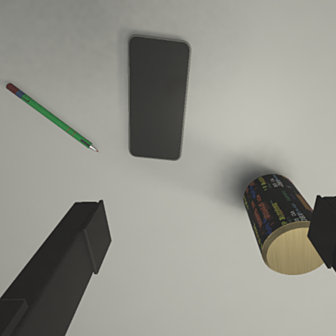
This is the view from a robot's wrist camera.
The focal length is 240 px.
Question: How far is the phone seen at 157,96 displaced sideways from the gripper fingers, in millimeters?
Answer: My estimate is 46 mm to the left.

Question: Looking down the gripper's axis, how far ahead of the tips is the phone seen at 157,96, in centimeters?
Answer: Looks like 20.2 cm.

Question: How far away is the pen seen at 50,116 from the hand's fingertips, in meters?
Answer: The gap is 0.269 m.

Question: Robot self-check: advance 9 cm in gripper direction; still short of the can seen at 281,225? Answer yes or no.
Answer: Yes.

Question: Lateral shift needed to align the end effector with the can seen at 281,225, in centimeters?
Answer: From here, 8.3 cm to the right.

